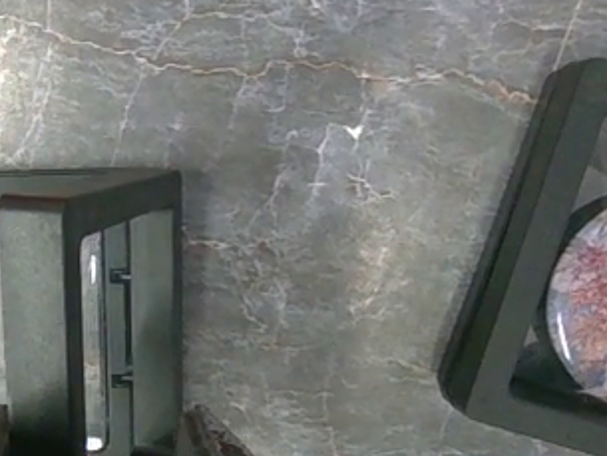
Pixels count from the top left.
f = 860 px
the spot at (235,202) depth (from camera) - 7.5 in
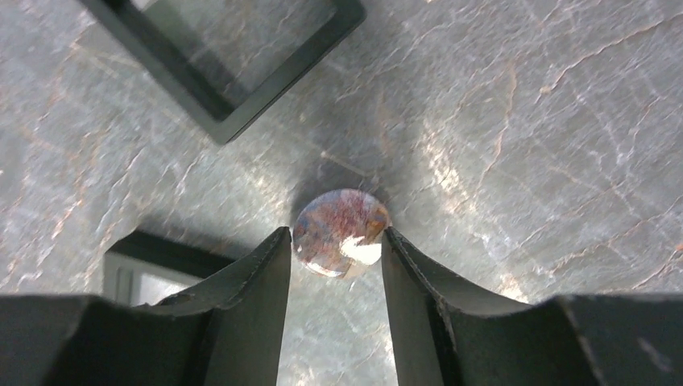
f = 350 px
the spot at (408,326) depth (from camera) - 3.8 in
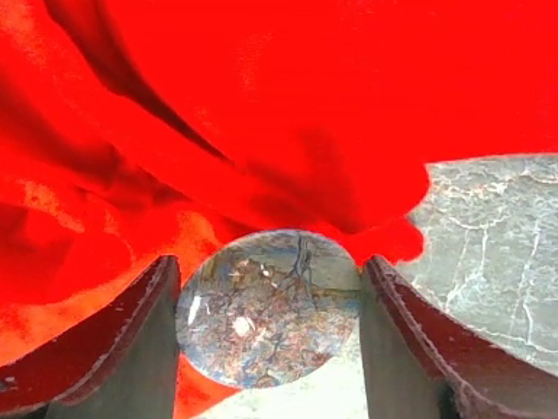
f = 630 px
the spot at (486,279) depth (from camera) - 7.3 in
